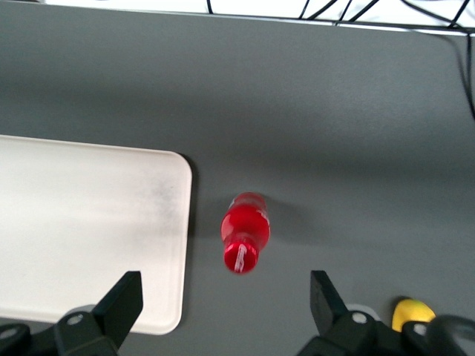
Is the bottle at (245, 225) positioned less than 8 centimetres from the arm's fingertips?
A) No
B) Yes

A

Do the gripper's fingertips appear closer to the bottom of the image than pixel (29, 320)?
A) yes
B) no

B

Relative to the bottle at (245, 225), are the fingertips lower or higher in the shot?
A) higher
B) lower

B

